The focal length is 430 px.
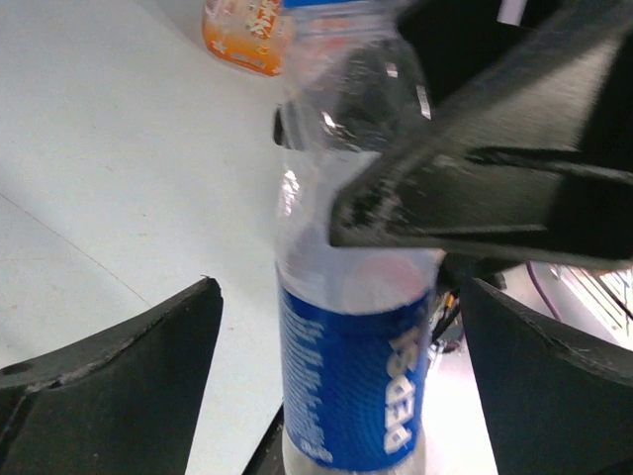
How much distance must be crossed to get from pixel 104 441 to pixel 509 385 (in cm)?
8.9

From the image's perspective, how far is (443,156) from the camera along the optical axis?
0.286 ft

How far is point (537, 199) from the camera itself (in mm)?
98

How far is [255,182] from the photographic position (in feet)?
1.40

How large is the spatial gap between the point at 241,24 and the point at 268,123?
9.9 centimetres

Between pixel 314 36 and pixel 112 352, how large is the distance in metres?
0.08

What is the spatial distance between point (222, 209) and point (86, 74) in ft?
0.53

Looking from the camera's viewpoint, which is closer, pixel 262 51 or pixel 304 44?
pixel 304 44

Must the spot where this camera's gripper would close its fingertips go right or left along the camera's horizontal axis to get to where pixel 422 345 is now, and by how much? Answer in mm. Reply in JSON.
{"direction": "right", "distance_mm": 23}

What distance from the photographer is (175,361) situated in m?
0.11

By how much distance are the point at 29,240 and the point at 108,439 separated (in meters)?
0.27

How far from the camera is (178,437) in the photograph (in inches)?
4.54

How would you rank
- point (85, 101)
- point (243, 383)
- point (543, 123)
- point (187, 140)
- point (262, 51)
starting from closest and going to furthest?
1. point (543, 123)
2. point (243, 383)
3. point (85, 101)
4. point (187, 140)
5. point (262, 51)

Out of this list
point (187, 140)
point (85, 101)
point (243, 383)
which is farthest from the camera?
point (187, 140)

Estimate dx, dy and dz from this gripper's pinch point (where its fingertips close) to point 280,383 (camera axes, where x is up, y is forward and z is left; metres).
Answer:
(-0.104, 0.207, 0.037)

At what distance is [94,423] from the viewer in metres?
0.08

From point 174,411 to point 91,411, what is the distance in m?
0.04

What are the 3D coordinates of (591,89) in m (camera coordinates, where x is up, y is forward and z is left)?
(0.032, 0.086, -0.059)

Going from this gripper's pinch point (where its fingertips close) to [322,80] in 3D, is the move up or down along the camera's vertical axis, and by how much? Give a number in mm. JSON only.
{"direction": "up", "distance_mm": 54}

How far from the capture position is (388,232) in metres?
0.09

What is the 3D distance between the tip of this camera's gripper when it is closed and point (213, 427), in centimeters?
22.3

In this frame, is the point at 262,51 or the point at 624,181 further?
the point at 262,51

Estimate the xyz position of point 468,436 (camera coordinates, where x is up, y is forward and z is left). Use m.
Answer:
(-0.212, 0.439, -0.162)

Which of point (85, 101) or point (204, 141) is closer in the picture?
point (85, 101)

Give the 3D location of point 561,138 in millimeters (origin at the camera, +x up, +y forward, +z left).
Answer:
(22, 91, -55)

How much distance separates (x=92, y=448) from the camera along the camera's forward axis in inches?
3.07

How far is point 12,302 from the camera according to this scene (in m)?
0.28
